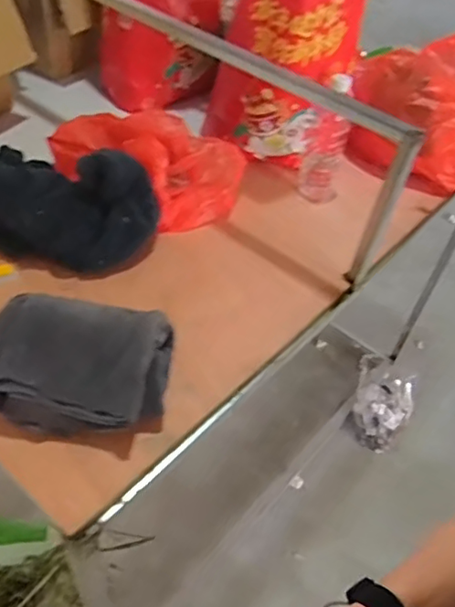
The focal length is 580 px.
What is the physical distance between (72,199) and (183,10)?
0.525 m

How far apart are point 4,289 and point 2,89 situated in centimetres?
52.8

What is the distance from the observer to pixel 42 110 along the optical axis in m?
1.266

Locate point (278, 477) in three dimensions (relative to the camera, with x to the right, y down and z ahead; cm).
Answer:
(13.9, 48.1, 158.8)

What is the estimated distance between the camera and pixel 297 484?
159.0 centimetres

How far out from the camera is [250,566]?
143.7cm

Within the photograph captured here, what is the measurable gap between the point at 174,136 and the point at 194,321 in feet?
1.107

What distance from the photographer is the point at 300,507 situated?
1559mm

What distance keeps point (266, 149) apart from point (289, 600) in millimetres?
1069

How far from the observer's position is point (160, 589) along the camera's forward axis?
4.335 feet

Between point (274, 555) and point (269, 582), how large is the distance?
6.9 cm

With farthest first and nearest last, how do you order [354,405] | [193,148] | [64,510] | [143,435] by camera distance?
[354,405], [193,148], [143,435], [64,510]

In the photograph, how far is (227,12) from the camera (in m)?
1.183

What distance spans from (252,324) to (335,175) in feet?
1.244

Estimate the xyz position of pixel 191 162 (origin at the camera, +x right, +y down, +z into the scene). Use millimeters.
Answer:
(-67, -261, 1077)

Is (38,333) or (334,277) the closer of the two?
(38,333)

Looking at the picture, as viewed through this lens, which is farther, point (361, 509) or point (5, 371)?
point (361, 509)

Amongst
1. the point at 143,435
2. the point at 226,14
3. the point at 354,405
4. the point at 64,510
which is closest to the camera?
the point at 64,510

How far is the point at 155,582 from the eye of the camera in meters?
1.326

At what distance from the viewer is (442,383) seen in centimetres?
199.2

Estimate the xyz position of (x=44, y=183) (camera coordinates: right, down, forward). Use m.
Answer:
(-0.282, -0.185, 0.885)

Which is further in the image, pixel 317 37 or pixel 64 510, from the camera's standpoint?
pixel 317 37

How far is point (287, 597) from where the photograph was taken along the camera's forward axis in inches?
55.64
